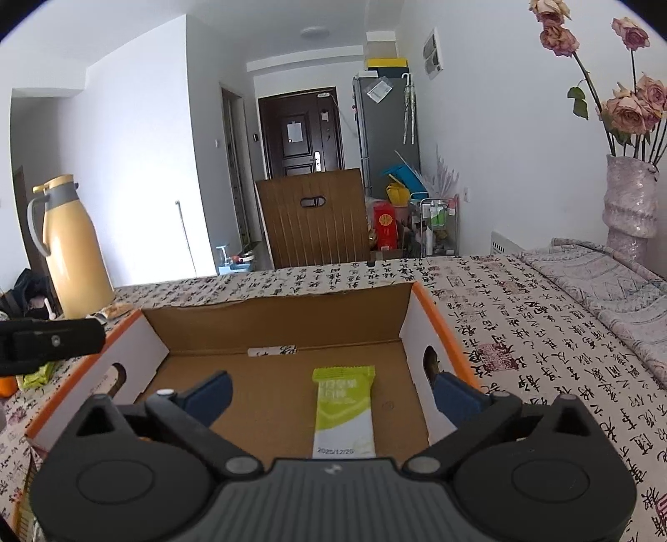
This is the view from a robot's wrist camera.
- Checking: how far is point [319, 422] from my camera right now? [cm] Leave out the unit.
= 21.8
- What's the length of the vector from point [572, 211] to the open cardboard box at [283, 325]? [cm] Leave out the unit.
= 92.1
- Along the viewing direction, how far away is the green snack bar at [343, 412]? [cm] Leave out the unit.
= 22.6
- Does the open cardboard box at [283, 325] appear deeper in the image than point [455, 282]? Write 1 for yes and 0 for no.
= 0
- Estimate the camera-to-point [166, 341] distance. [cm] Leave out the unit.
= 34.5
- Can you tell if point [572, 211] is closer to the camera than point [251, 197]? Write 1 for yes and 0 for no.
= 1
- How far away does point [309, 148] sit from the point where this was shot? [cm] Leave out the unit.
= 423.1
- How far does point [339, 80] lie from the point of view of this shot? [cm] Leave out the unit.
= 368.9
